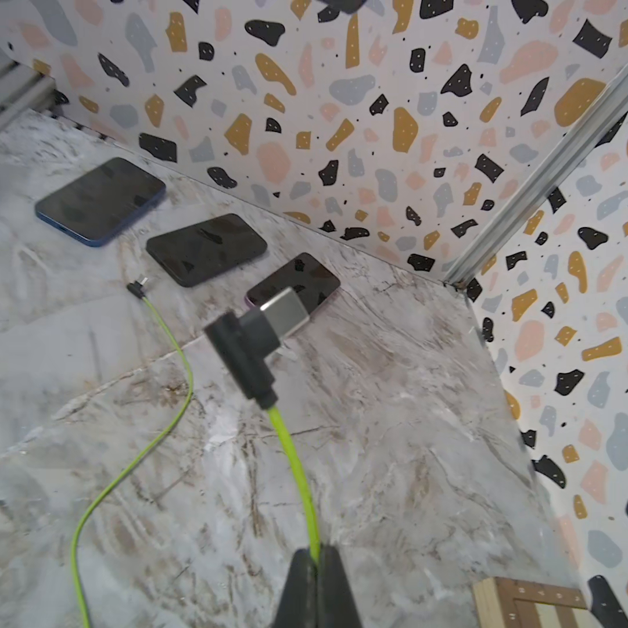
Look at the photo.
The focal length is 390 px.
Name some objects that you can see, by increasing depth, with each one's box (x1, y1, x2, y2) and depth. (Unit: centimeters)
- black smartphone: [35, 157, 166, 247], 42.5 cm
- black smartphone: [146, 214, 267, 288], 45.2 cm
- black smartphone: [246, 253, 340, 313], 52.0 cm

